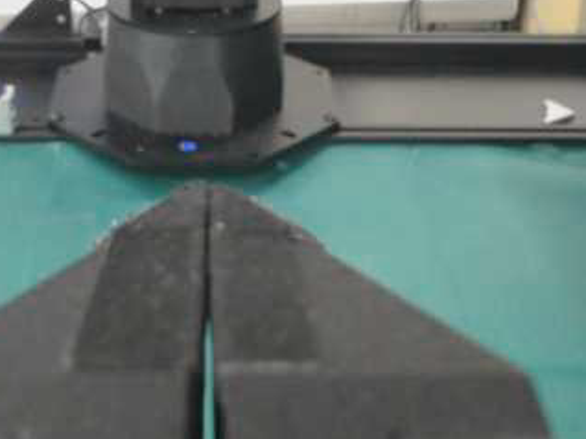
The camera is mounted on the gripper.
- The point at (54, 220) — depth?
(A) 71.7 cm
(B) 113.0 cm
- A
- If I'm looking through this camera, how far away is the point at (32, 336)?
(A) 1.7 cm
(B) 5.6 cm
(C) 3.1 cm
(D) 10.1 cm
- D
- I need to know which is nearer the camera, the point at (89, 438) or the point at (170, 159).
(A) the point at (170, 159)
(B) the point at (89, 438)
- B
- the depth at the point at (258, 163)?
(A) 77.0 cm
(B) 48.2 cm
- A
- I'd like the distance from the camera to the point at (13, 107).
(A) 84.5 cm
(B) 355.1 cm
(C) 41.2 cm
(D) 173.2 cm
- A
